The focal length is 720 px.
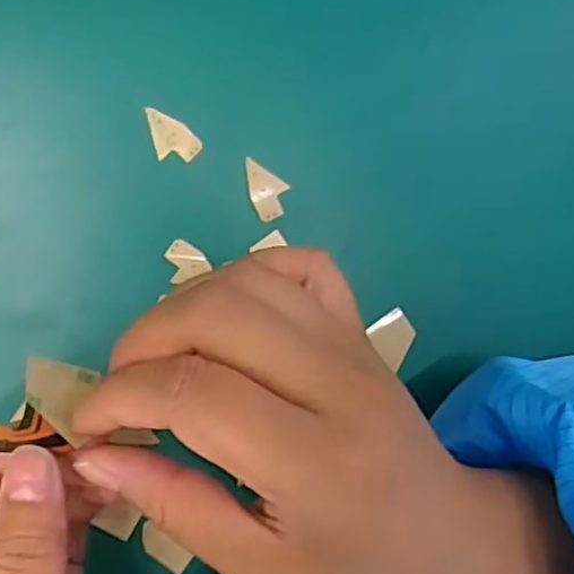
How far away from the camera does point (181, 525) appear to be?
203mm

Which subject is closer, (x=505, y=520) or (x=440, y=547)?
(x=440, y=547)

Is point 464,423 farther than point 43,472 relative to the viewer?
Yes

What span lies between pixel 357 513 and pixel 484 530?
0.058 metres

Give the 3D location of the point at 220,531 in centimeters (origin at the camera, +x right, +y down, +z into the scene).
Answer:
(-1.8, 6.8, 20.2)

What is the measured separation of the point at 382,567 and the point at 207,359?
70 mm

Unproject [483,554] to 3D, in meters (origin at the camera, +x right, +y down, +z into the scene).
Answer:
(0.057, 0.078, 0.215)

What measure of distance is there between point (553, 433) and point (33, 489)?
0.160 m

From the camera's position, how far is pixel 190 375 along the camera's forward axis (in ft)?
0.606

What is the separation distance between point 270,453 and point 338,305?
0.067 meters

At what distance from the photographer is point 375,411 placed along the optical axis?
19.5cm

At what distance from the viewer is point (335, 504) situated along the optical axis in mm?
181

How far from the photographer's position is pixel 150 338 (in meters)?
0.198

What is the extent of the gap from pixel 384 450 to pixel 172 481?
6.1 centimetres

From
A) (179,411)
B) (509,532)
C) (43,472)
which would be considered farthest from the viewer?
(509,532)

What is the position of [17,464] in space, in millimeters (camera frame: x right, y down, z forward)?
(-76, 50, 203)

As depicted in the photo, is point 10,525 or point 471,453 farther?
point 471,453

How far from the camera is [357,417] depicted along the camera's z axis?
0.619ft

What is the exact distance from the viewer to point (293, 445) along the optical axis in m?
0.178

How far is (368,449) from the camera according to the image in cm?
18.4

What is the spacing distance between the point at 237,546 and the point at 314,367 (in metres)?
0.055

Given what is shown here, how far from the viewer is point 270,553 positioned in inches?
7.82

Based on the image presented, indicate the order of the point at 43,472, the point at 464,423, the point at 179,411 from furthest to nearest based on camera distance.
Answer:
the point at 464,423 → the point at 43,472 → the point at 179,411
